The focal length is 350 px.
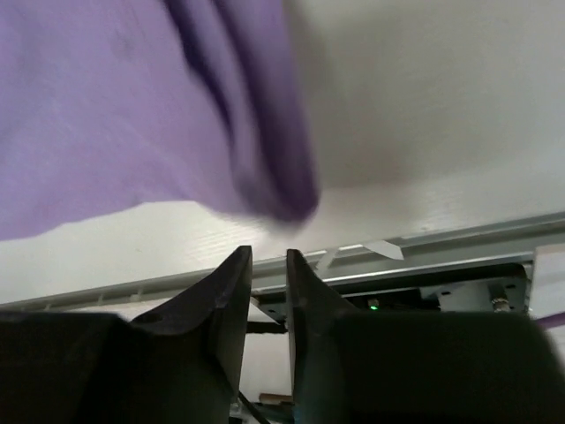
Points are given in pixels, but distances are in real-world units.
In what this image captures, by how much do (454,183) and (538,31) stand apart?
0.238 feet

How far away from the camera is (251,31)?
0.381 feet

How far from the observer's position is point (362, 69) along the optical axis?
0.124 metres

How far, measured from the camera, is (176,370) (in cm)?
6.2

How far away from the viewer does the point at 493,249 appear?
0.216 metres

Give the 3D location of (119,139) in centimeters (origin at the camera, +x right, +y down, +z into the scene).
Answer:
(-7.6, -3.6, 16.0)

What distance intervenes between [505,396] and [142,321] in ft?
0.212

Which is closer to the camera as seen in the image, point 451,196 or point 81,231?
point 451,196

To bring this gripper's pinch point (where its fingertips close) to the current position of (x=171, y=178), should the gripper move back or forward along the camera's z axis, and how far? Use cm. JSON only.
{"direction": "forward", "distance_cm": 3.2}

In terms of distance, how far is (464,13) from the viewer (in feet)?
0.349

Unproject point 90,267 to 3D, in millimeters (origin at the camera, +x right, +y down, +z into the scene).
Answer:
(-158, 41, 282)

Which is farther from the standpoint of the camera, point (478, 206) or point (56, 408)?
point (478, 206)

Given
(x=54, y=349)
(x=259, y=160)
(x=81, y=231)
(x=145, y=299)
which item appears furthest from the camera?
(x=145, y=299)

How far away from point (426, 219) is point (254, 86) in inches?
4.79

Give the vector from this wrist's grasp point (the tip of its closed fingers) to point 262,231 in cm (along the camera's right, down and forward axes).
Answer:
(-0.6, -0.7, 6.8)

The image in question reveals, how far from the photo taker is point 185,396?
70 millimetres

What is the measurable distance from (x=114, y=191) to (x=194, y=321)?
0.470ft

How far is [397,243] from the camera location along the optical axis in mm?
220

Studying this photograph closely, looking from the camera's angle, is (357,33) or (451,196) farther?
(451,196)

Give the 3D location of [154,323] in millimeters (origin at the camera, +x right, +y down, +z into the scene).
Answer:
(-26, 21, 69)

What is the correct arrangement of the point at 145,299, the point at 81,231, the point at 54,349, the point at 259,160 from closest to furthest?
the point at 54,349 → the point at 259,160 → the point at 81,231 → the point at 145,299

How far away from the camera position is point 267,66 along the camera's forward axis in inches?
4.96

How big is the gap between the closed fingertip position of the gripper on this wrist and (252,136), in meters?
0.053

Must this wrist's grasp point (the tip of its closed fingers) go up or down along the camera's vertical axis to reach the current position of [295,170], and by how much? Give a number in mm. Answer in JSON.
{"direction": "up", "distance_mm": 39}

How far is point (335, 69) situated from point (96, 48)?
0.087 m

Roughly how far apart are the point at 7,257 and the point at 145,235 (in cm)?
14.1

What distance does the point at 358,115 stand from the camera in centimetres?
14.0
